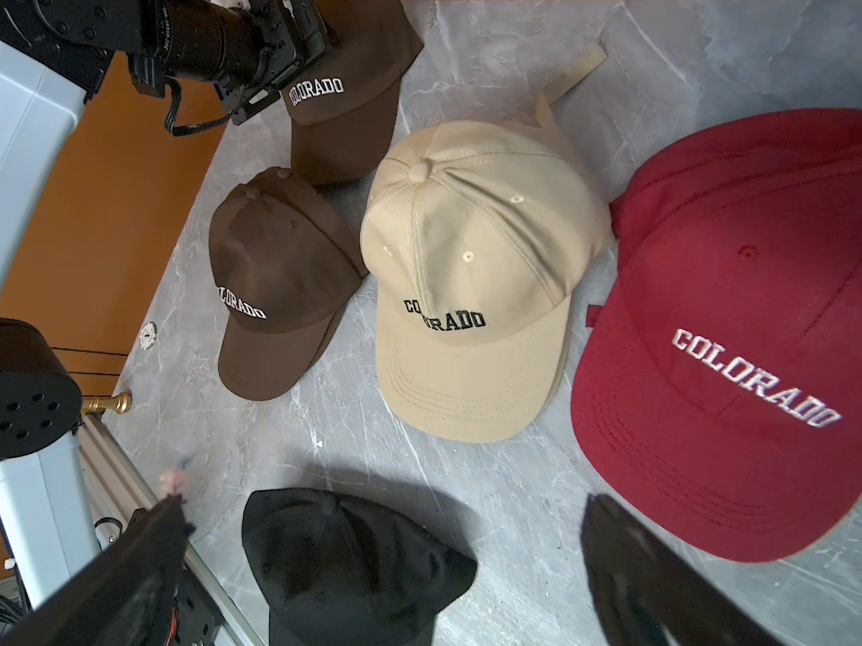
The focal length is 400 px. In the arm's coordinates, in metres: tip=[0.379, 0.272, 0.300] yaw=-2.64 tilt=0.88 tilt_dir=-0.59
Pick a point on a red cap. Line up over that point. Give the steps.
Red cap: pixel (779, 348)
Going straight down, the gripper lands at: (551, 448)
Error right in the picture: about 0.127 m
Error up in the picture: about 0.055 m
Picture right, in the arm's axes = (cos(yaw), sin(yaw)) = (cos(-2.64), sin(-2.64)) = (-0.877, -0.481)
Picture up, in the arm's axes = (-sin(yaw), cos(yaw)) = (0.481, -0.877)
Move = error right * picture right + error up * picture up = 0.127 * (-0.877, -0.481) + 0.055 * (0.481, -0.877) = (-0.085, -0.109) m
New position = tip + move = (0.379, 0.272) + (-0.085, -0.109) = (0.294, 0.163) m
Distance to move = sqrt((-0.085)^2 + (-0.109)^2) = 0.138 m
Lined up to begin with (within 0.02 m)? 0.138 >= 0.02, so no
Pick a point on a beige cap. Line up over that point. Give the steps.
Beige cap: pixel (487, 230)
Going straight down, the gripper lands at: (551, 448)
Error right in the picture: about -0.014 m
Error up in the picture: about 0.142 m
Picture right, in the arm's axes = (cos(yaw), sin(yaw)) = (cos(-2.64), sin(-2.64)) = (-0.877, -0.481)
Picture up, in the arm's axes = (-sin(yaw), cos(yaw)) = (0.481, -0.877)
Move = error right * picture right + error up * picture up = -0.014 * (-0.877, -0.481) + 0.142 * (0.481, -0.877) = (0.081, -0.118) m
New position = tip + move = (0.379, 0.272) + (0.081, -0.118) = (0.460, 0.154) m
Distance to move = sqrt(0.081^2 + (-0.118)^2) = 0.143 m
Lined up to begin with (within 0.02 m)? 0.143 >= 0.02, so no
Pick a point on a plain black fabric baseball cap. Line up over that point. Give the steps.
Plain black fabric baseball cap: pixel (354, 573)
Going straight down, the gripper lands at: (551, 448)
Error right in the picture: about -0.145 m
Error up in the picture: about -0.088 m
Picture right, in the arm's axes = (cos(yaw), sin(yaw)) = (cos(-2.64), sin(-2.64)) = (-0.877, -0.481)
Picture up, in the arm's axes = (-sin(yaw), cos(yaw)) = (0.481, -0.877)
Move = error right * picture right + error up * picture up = -0.145 * (-0.877, -0.481) + (-0.088) * (0.481, -0.877) = (0.085, 0.147) m
New position = tip + move = (0.379, 0.272) + (0.085, 0.147) = (0.464, 0.419) m
Distance to move = sqrt(0.085^2 + 0.147^2) = 0.170 m
Lined up to begin with (within 0.02 m)? 0.170 >= 0.02, so no
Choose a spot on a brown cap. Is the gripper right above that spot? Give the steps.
Brown cap: pixel (290, 270)
Going straight down, the gripper lands at: (551, 448)
Error right in the picture: about -0.213 m
Error up in the picture: about 0.150 m
Picture right, in the arm's axes = (cos(yaw), sin(yaw)) = (cos(-2.64), sin(-2.64)) = (-0.877, -0.481)
Picture up, in the arm's axes = (-sin(yaw), cos(yaw)) = (0.481, -0.877)
Move = error right * picture right + error up * picture up = -0.213 * (-0.877, -0.481) + 0.150 * (0.481, -0.877) = (0.259, -0.029) m
New position = tip + move = (0.379, 0.272) + (0.259, -0.029) = (0.638, 0.243) m
Distance to move = sqrt(0.259^2 + (-0.029)^2) = 0.261 m
Lined up (within 0.02 m)? 0.261 >= 0.02, so no
